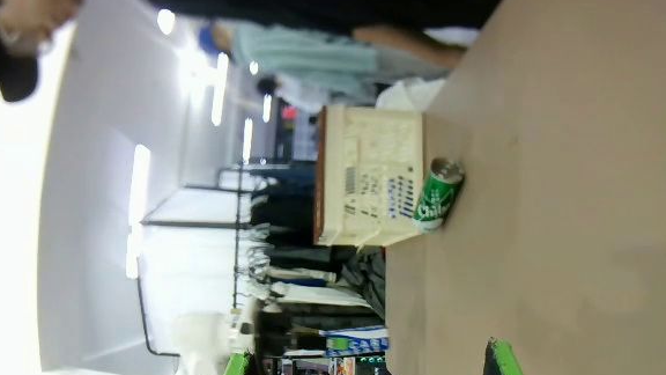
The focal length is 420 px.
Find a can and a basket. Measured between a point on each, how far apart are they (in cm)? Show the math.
Can: at (442, 186), depth ≈ 61.7 cm
Basket: at (370, 163), depth ≈ 81.1 cm
Difference across the image ≈ 11.8 cm
Depth difference = 81.1 − 61.7 = 19.4 cm
Total distance = √(difference across the image² + depth difference²) = √(11.8² + 19.4²) = 22.7 cm
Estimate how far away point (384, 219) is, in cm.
81.8
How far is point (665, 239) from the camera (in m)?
0.231
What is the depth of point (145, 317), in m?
2.439
